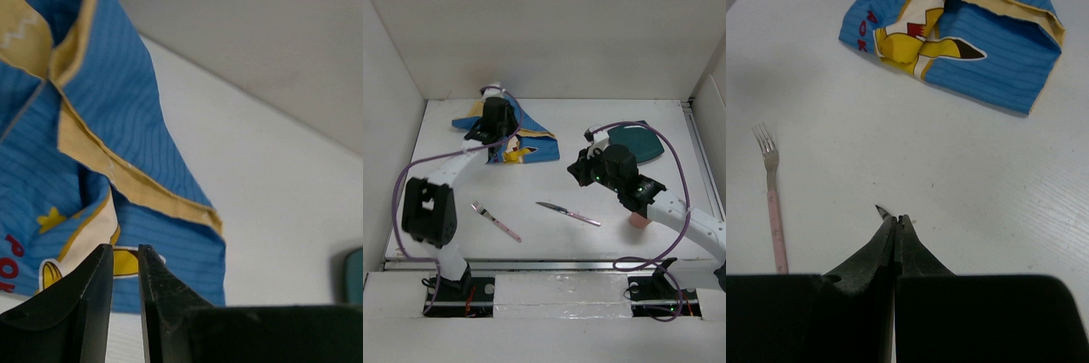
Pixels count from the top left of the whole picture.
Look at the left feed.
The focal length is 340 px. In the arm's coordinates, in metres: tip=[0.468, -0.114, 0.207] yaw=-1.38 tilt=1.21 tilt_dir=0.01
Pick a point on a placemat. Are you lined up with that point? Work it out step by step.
Placemat: at (118, 156)
Going straight down, the gripper lands at: (43, 281)
Error right in the image ~ 0.054 m
Error up in the image ~ 0.115 m
Image right, in the arm's axes = (cos(yaw), sin(yaw)) = (cos(-1.38), sin(-1.38)) = (0.190, -0.982)
Image up, in the arm's axes = (-sin(yaw), cos(yaw)) = (0.982, 0.190)
Move = error right * image right + error up * image up = 0.054 * (0.190, -0.982) + 0.115 * (0.982, 0.190) = (0.123, -0.031) m
Goal = tip + move = (0.468, -0.114) + (0.123, -0.031) = (0.591, -0.145) m
Length of the move = sqrt(0.123**2 + (-0.031)**2) = 0.127 m
Lined up (within 0.02 m)? 0.127 >= 0.02, so no
